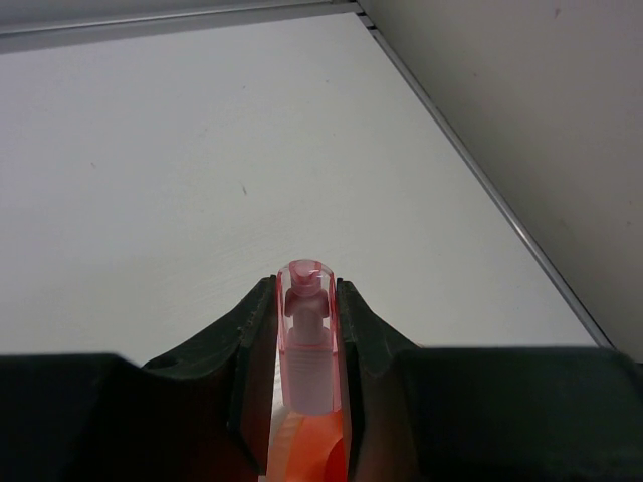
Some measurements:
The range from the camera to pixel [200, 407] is 2 in.
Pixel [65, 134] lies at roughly 14 in from the camera.
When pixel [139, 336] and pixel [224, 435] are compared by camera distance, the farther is pixel [139, 336].
